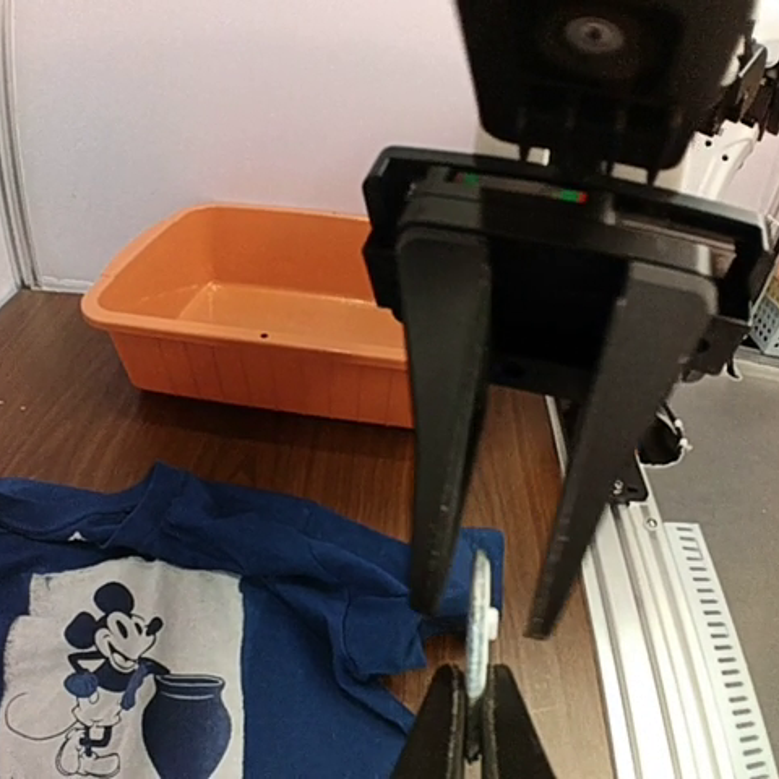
Question: If the rule is 'grab the brooch at pixel <481, 624> unless it is farther from the camera than the aluminium rail at pixel <648, 617>', should the brooch at pixel <481, 624> be grabbed?
Answer: yes

Question: If the brooch at pixel <481, 624> and the aluminium rail at pixel <648, 617> are sorted by x with reverse=True, which ends up last, the aluminium rail at pixel <648, 617> or the brooch at pixel <481, 624>?
Answer: the brooch

Question: Is a rightward move in the image the correct choice for getting from the brooch at pixel <481, 624> to the aluminium rail at pixel <648, 617>?
Answer: yes

Question: Suppose you list the objects from nearest to farthest relative to the camera. Is the aluminium rail at pixel <648, 617> listed earlier than the brooch at pixel <481, 624>?
Answer: no

